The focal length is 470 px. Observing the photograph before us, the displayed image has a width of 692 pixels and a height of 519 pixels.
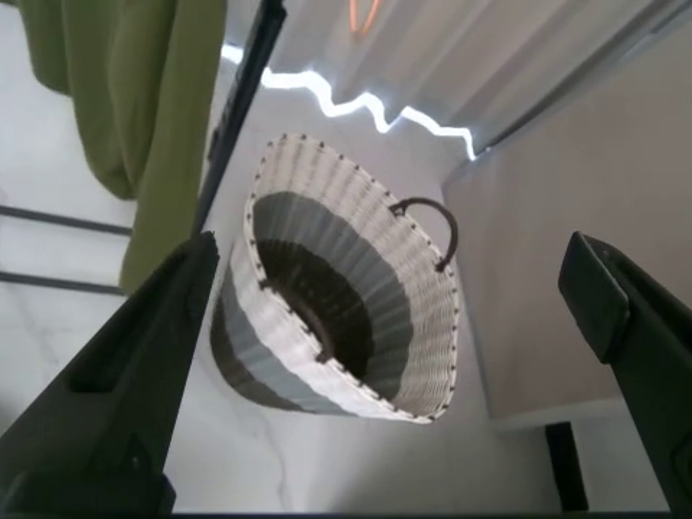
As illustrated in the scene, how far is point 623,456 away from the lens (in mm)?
1199

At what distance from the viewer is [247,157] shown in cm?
133.0

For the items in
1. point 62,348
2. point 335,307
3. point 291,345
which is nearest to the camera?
point 291,345

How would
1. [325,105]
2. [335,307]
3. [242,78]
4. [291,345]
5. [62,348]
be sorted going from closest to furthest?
[242,78], [291,345], [62,348], [335,307], [325,105]

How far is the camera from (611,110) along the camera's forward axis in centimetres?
118.8

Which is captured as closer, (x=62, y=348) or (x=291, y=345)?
(x=291, y=345)

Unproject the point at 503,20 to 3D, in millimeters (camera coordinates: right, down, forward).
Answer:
(457, -691, 1317)

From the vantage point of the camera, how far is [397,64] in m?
1.47

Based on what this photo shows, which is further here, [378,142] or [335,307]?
[378,142]

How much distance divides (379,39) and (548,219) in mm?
719

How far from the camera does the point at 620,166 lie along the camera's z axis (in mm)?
1144

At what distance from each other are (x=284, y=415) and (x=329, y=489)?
19.7cm

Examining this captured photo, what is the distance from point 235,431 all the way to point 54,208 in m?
0.63

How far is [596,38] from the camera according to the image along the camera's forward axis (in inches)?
53.91

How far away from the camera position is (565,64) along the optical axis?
57.19 inches

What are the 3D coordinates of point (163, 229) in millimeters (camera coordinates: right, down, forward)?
(-207, -34, 531)

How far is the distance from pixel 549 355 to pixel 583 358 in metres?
0.09

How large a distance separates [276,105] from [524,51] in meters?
0.79

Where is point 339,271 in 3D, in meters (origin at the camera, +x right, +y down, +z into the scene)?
(-0.014, 0.029, 1.097)

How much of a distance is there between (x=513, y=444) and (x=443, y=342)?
2.343 feet

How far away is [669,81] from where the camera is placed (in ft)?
3.55

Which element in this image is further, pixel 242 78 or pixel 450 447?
pixel 450 447

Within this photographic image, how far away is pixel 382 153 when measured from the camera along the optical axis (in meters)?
1.57
